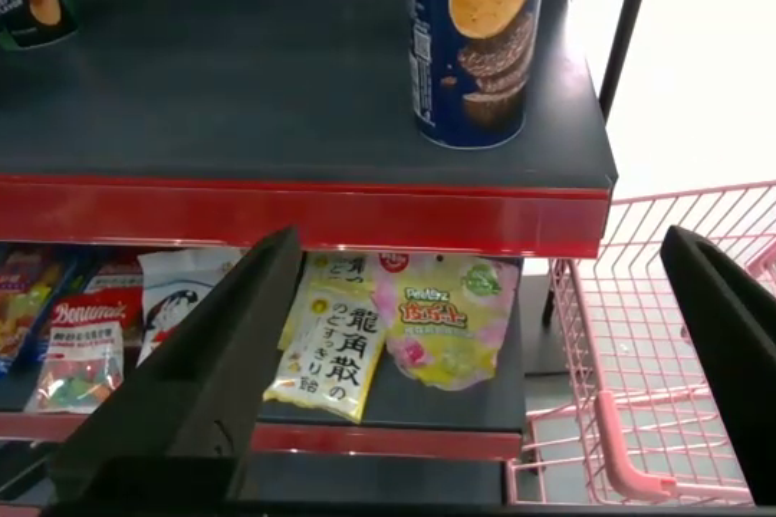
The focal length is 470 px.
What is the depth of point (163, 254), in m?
0.68
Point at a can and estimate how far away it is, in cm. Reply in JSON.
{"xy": [474, 35], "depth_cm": 20.9}
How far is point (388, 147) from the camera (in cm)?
26.4
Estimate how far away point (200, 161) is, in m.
0.26
